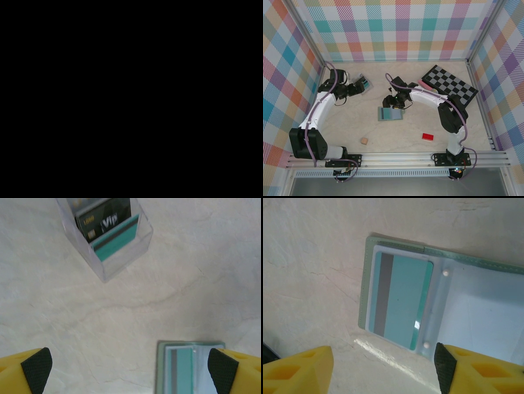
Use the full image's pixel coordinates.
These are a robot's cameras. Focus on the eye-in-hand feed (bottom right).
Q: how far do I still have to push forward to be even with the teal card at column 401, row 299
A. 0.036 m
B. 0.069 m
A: B
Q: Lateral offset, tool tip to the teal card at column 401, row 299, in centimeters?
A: right: 1.6 cm
